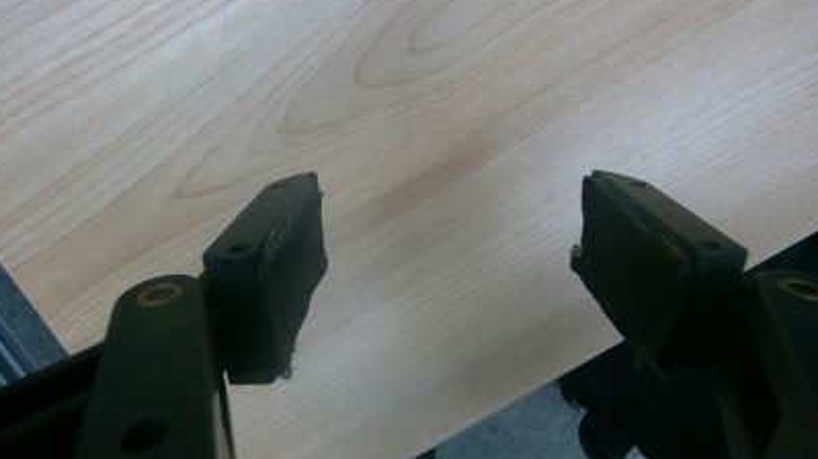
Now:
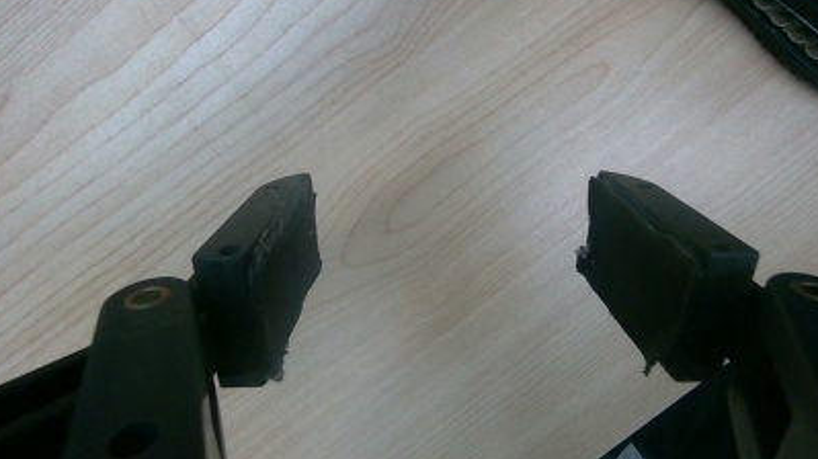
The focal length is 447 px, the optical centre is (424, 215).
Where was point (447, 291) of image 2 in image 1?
[471, 130]
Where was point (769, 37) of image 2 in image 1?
out of view
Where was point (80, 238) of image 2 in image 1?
[61, 12]
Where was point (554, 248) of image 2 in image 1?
[598, 97]
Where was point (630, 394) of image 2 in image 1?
hidden
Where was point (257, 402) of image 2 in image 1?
hidden
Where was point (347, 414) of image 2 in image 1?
[339, 259]
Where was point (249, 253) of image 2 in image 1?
on the gripper
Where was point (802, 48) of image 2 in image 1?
out of view
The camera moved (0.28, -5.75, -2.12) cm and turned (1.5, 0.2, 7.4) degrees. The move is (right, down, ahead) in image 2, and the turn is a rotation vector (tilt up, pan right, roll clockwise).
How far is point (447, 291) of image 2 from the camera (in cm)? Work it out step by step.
In image 1: (471, 130)
Lens distortion: small
Corrected for the turn = (471, 130) rotated by (-1.5, -0.2, -7.4) degrees = (459, 137)
Parallax in y = 137 - 291 = -154 px
Pixels from centre = 137 - 215 = -78 px
Depth = (focal length * move down - pixels from centre * move ahead) / parallax = (447 * (-5.75) - (-78) * (-2.12)) / (-154) = (-2570.25 - 165.36) / (-154) = -2735.61 / (-154) = 17.8 cm
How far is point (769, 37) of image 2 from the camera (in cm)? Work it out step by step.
In image 1: out of view, so can't triangulate
Depth by eye ~ 16.4 cm
